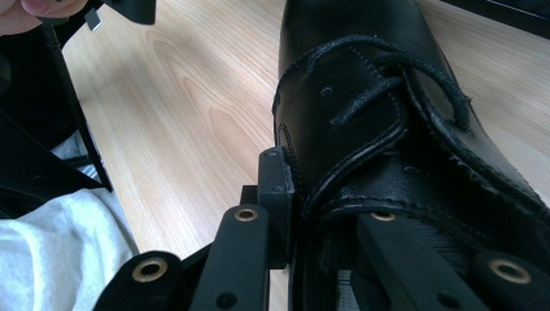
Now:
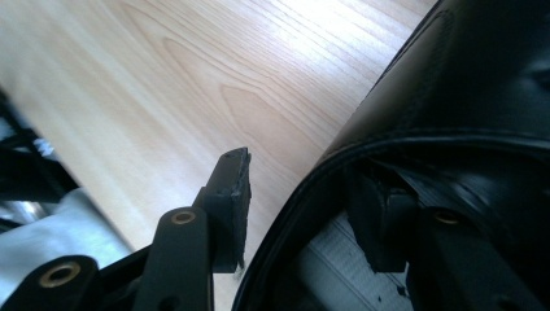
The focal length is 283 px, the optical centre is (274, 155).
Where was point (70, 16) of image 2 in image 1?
[135, 61]
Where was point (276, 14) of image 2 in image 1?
[253, 69]
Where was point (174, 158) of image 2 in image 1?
[169, 153]
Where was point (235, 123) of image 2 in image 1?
[213, 133]
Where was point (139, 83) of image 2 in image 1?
[162, 104]
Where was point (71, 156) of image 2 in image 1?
[106, 147]
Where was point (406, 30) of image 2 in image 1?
hidden
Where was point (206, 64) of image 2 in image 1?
[205, 95]
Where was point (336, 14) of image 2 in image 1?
hidden
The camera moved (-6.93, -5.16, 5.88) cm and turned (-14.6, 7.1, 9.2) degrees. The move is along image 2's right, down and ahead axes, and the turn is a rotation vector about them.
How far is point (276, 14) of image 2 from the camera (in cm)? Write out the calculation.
Match in image 1: (253, 69)
Lens distortion: small
Without the rotation = (253, 69) rotated by (14.6, -7.1, -9.2) degrees = (190, -13)
Disparity in x = 190 - 276 = -86 px
Pixels from centre = 190 - 274 = -84 px
Depth = (focal length · move right - pixels from centre · move ahead) / disparity = (283 · (-6.93) - (-84) · 5.88) / (-86) = (-1961.19 - (-493.92)) / (-86) = -1467.27 / (-86) = 17.1 cm
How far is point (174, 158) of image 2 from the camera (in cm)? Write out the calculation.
Match in image 1: (169, 153)
Lens distortion: small
Without the rotation = (169, 153) rotated by (14.6, -7.1, -9.2) degrees = (118, 99)
Disparity in y = 99 - 158 = -59 px
Pixels from centre = 99 - 155 = -56 px
Depth = (focal length · move down - pixels from centre · move ahead) / disparity = (283 · (-5.16) - (-56) · 5.88) / (-59) = (-1460.28 - (-329.28)) / (-59) = -1131 / (-59) = 19.2 cm
